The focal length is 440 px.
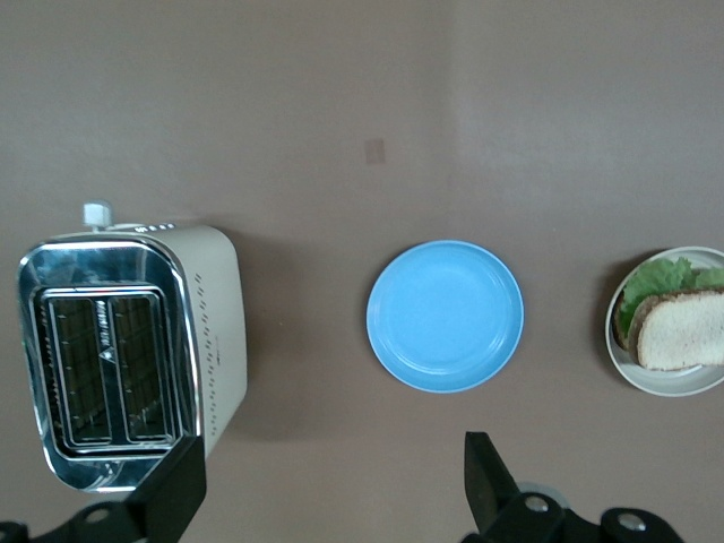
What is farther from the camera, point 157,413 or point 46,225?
point 46,225

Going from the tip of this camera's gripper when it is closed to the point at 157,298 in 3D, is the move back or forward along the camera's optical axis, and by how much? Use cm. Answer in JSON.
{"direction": "forward", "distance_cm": 21.7}

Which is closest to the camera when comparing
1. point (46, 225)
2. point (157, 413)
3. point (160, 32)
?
point (157, 413)

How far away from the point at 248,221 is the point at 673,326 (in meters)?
0.54

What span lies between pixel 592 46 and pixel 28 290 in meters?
0.65

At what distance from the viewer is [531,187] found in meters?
0.55

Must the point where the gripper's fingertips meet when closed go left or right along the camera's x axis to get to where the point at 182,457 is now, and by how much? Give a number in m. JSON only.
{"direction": "left", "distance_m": 0.045}

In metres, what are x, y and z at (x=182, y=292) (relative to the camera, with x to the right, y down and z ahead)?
(-0.161, 0.014, 0.385)

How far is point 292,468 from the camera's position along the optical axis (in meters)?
0.61

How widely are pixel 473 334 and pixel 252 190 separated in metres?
0.34

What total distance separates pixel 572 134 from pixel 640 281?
7.87 inches

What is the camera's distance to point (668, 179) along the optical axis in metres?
0.55

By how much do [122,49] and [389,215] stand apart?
374mm

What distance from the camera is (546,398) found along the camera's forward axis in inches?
23.51

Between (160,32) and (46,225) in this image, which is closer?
(160,32)

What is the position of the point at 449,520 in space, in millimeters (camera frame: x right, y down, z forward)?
(121, 353, 627)

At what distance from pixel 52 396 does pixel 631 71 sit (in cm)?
71.7

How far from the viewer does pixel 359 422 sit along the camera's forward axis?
599mm

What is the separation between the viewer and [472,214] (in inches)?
21.78

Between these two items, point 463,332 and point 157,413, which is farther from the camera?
point 463,332

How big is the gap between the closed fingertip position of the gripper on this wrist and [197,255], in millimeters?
318

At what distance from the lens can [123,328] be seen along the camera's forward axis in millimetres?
401

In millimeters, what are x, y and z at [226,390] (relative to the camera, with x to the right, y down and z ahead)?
(-152, 125, 477)

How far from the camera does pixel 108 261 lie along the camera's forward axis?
14.71 inches

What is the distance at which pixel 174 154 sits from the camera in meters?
0.54

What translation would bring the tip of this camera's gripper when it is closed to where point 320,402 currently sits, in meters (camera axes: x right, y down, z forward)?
(-0.051, 0.108, 0.429)

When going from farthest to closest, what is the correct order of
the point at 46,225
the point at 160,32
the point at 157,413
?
the point at 46,225 > the point at 160,32 > the point at 157,413
